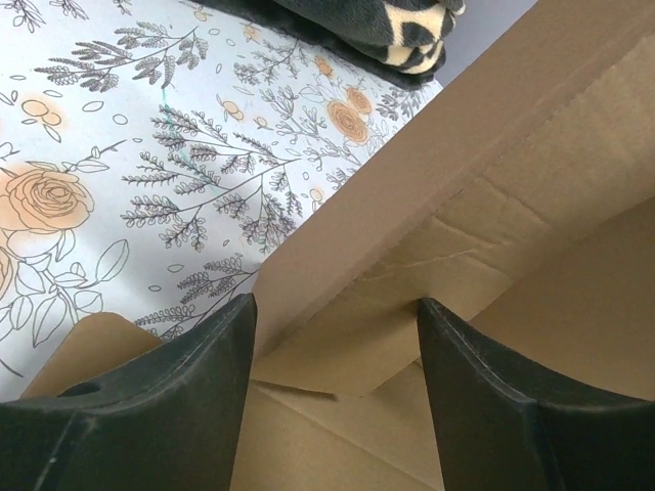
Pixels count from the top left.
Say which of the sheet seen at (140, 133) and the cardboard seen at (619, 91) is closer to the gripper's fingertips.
the cardboard
